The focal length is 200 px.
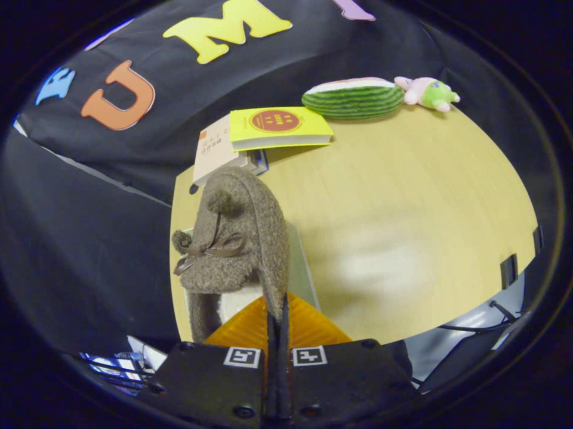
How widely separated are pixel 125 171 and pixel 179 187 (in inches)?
13.61

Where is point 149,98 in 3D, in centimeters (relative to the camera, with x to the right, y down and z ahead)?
(-47.6, -49.0, 43.9)

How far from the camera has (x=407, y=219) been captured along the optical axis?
33.4 centimetres

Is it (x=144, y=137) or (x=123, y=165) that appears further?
(x=123, y=165)

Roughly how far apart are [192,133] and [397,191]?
73.0 cm

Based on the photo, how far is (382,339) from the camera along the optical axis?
259 mm

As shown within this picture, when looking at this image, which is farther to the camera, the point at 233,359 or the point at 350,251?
the point at 350,251

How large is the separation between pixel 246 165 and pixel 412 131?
1.532 ft

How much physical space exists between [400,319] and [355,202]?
0.955 feet

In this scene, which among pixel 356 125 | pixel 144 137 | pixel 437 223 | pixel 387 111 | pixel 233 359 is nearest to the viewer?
pixel 233 359

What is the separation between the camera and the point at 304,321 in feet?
0.325

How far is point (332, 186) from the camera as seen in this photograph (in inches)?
17.36

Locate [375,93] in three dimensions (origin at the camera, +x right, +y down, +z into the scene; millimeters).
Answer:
(227, -349, 360)

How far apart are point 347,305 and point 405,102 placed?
66.2cm

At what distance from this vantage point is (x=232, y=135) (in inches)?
17.00

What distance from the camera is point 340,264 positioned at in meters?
0.363

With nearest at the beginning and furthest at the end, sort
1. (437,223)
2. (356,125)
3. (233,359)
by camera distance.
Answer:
(233,359), (437,223), (356,125)

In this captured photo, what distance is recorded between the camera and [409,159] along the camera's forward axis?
0.378 metres

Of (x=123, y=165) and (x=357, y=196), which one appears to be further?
(x=123, y=165)

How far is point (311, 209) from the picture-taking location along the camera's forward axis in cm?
44.1

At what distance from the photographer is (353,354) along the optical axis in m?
0.056

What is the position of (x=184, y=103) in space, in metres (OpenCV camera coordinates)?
(-0.352, -0.461, 0.517)

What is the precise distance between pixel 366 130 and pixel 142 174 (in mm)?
953
